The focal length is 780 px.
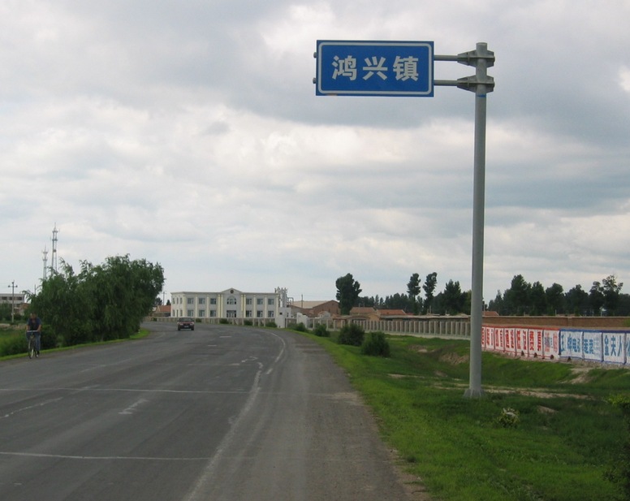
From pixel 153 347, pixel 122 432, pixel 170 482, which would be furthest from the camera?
pixel 153 347

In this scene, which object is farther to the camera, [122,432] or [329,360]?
[329,360]

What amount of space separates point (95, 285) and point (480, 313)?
39556 mm

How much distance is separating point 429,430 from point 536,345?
3090 cm

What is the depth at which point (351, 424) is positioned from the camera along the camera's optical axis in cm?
1295

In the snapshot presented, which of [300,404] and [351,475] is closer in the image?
[351,475]

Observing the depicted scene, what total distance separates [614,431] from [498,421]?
2.30m

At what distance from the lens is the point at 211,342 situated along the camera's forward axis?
44.1 metres

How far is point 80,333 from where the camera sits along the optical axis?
4900cm

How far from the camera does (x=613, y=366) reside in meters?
30.8

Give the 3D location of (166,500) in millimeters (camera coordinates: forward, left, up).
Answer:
(7594, 1442, -2434)

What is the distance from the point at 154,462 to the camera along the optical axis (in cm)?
941

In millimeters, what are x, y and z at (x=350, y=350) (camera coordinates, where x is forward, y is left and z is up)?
(40844, -1849, -5228)

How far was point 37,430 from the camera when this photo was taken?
11.6 metres

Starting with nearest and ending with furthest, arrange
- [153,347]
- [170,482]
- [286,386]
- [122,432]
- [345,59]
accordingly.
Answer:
[170,482] → [122,432] → [345,59] → [286,386] → [153,347]

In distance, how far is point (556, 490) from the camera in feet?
28.1

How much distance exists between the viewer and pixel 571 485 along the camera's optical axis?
351 inches

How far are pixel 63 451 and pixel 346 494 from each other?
13.6 feet

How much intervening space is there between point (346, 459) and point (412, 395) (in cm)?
720

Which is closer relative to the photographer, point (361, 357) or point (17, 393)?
point (17, 393)

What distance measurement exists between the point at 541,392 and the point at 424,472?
1061 centimetres

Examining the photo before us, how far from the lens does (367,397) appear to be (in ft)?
55.8

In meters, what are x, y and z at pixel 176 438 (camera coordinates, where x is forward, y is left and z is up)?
(11.09, 1.97, -2.68)
